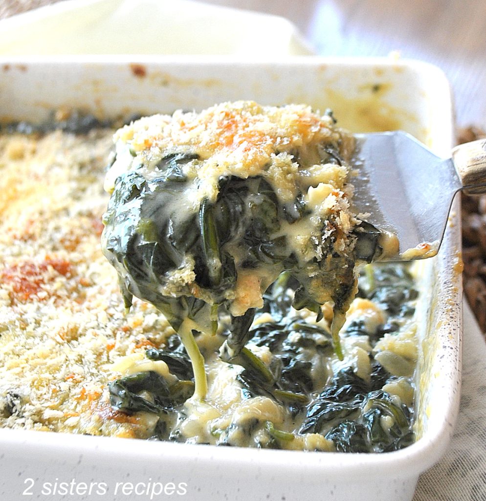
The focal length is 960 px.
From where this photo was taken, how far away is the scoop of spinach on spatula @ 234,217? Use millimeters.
about 318 mm
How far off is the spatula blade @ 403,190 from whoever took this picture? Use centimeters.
about 36.1 cm
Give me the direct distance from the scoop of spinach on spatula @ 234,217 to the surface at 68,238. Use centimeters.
about 11.4 cm
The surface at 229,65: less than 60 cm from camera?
yes
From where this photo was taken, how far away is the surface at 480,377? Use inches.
about 14.4 in
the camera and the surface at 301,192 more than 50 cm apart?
no
